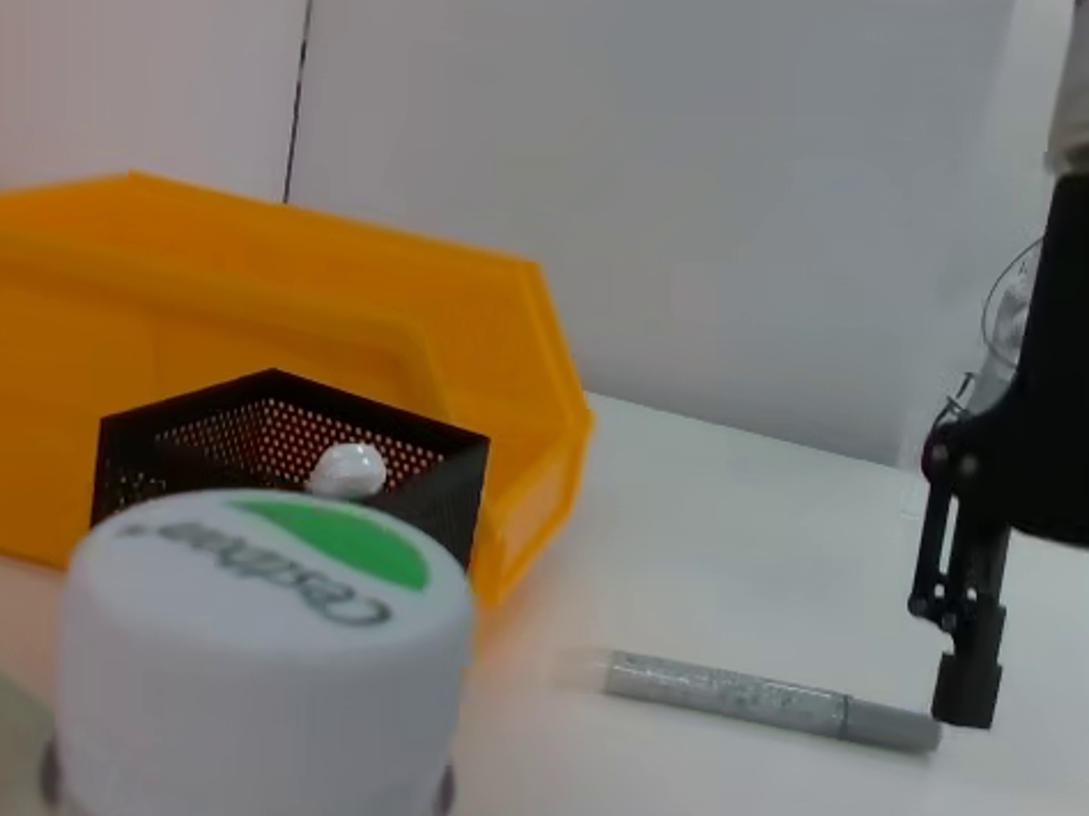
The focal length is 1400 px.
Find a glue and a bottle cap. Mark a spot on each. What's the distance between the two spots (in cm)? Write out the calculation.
Glue: at (766, 702), depth ≈ 46.9 cm
Bottle cap: at (258, 612), depth ≈ 10.3 cm
Difference in the image plane ≈ 13.0 cm
Depth difference = 46.9 - 10.3 = 36.6 cm
Distance = sqrt(difference in the image plane^2 + depth difference^2) = sqrt(13.0^2 + 36.6^2) = 38.8 cm
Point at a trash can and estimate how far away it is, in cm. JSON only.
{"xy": [180, 350], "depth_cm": 45.1}
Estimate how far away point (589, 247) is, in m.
0.824
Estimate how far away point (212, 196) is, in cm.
57.7
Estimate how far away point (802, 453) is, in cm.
77.6
